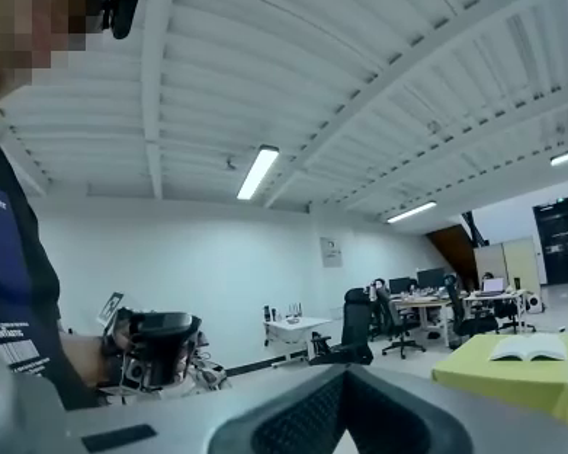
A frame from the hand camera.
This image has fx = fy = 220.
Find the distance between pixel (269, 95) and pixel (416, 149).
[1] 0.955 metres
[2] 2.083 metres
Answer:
[2] 2.083 metres
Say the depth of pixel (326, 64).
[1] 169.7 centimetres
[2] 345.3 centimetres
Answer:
[1] 169.7 centimetres
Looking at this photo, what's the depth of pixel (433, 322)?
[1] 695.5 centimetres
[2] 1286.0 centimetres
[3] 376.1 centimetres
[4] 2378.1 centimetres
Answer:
[3] 376.1 centimetres
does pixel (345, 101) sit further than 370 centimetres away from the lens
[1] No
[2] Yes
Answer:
[1] No
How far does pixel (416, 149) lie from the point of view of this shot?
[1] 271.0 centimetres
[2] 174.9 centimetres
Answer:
[1] 271.0 centimetres
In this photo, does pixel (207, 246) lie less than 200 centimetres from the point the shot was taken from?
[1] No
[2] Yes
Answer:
[1] No
